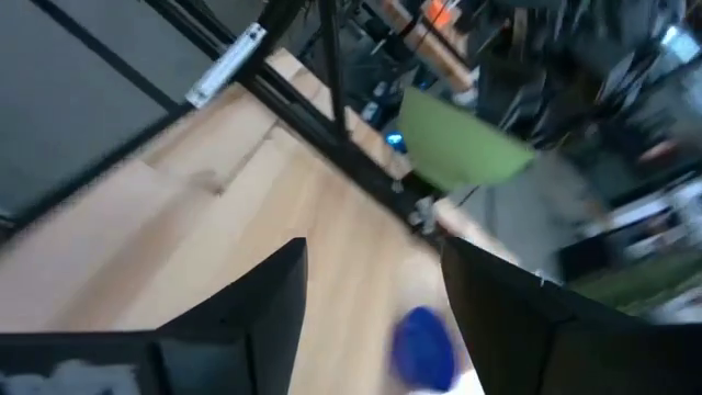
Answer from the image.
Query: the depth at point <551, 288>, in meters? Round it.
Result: 0.07 meters.
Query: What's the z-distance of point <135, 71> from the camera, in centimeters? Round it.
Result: 142 centimeters.
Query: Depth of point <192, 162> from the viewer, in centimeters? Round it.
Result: 46 centimeters.
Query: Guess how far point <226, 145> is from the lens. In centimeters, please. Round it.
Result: 51 centimeters.
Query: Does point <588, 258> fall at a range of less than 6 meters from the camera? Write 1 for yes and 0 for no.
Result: 1
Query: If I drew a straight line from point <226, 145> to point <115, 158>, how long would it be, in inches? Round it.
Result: 6 inches.
